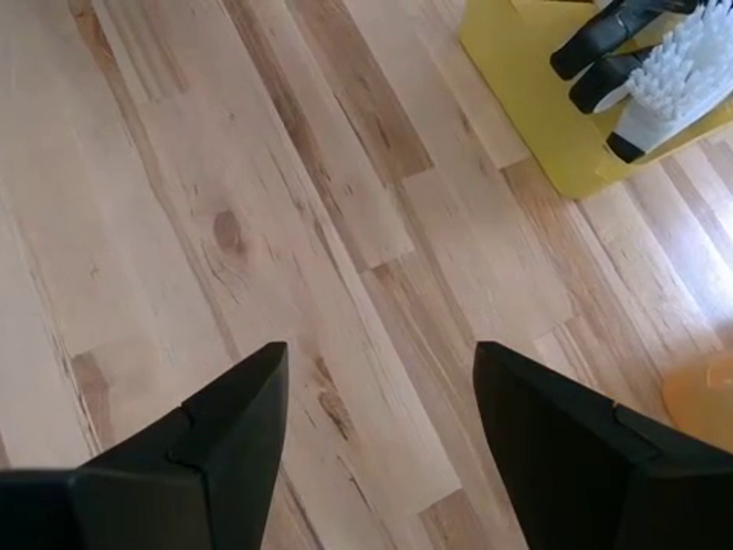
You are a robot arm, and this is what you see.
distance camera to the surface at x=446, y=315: 0.33 m
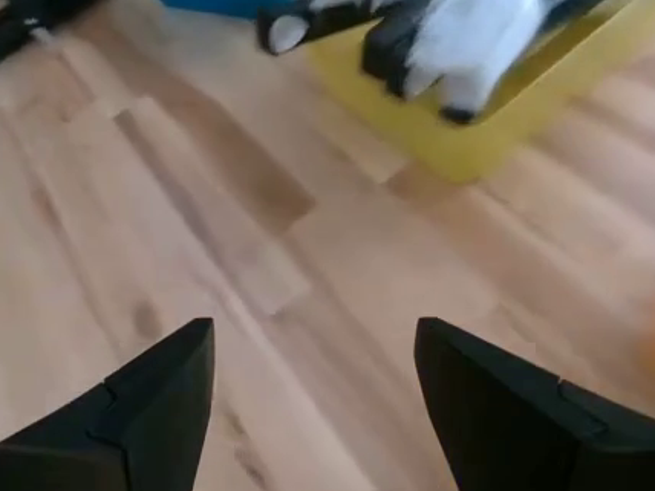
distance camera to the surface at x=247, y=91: 0.45 m
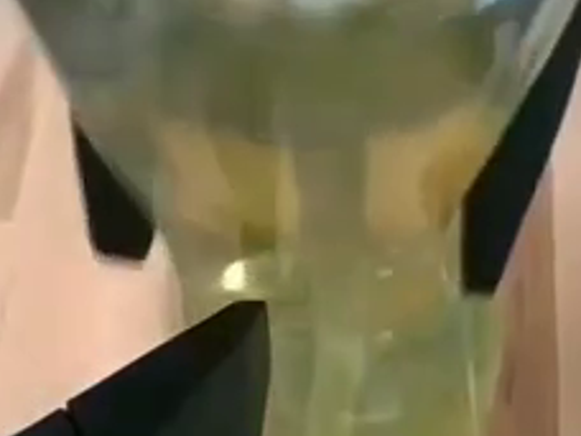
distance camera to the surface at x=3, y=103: 0.45 m
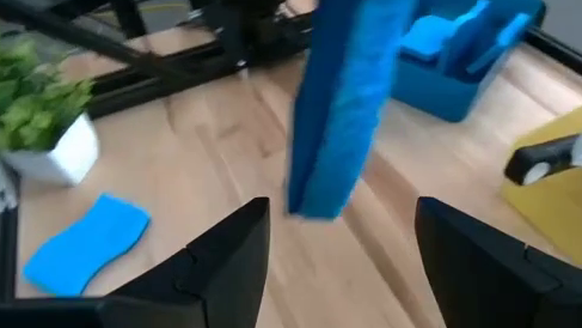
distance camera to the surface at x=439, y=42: 0.56 m
